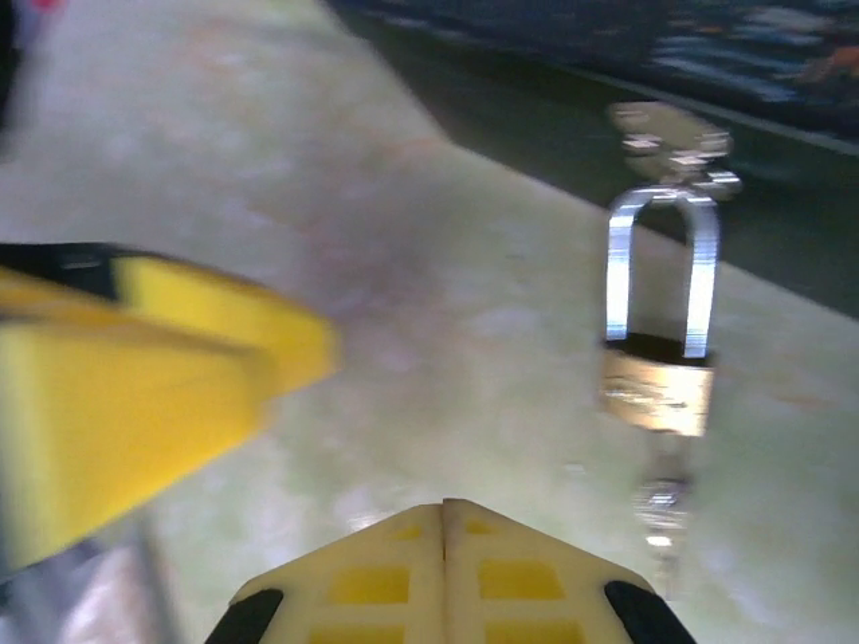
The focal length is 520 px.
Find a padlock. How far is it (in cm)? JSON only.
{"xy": [658, 379], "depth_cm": 14.3}
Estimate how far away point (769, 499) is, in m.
0.144
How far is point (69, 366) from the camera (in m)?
0.075
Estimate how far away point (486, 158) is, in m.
0.213
